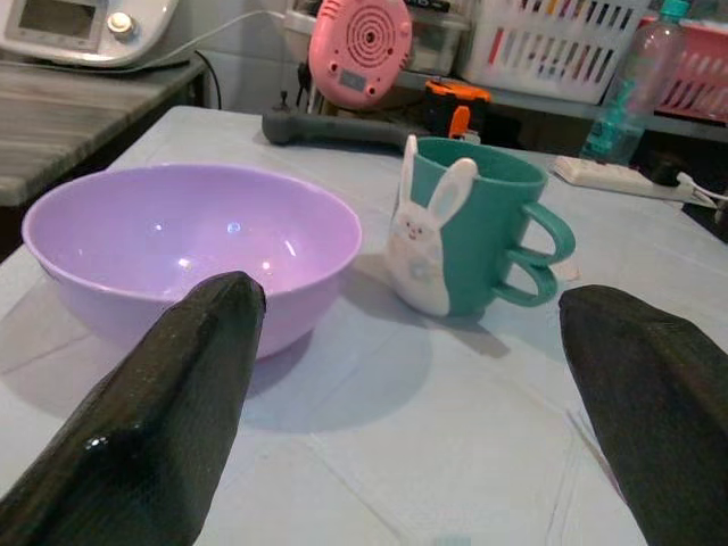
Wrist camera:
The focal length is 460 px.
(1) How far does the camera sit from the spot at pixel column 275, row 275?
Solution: 26.0 cm
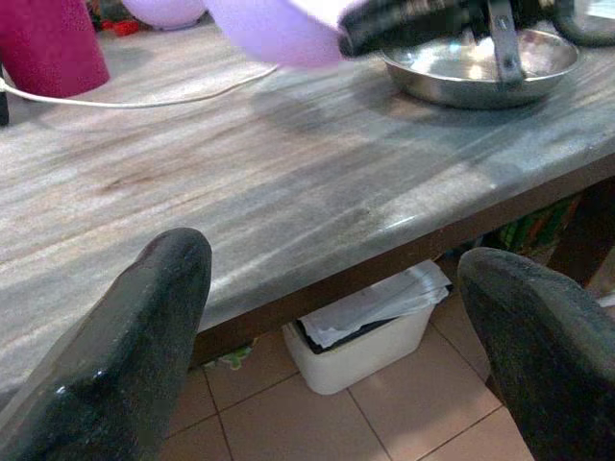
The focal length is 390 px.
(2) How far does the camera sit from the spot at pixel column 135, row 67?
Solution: 42.6 cm
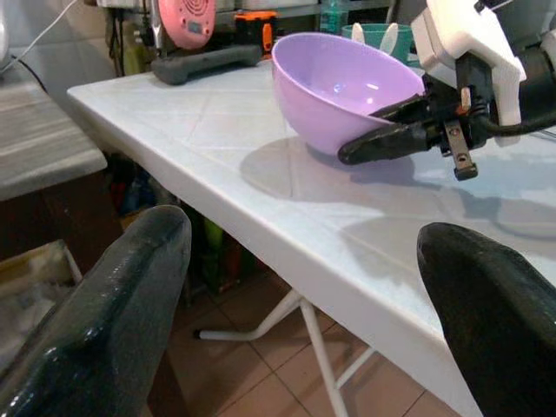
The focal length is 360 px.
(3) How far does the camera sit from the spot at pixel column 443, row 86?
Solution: 22.1 cm
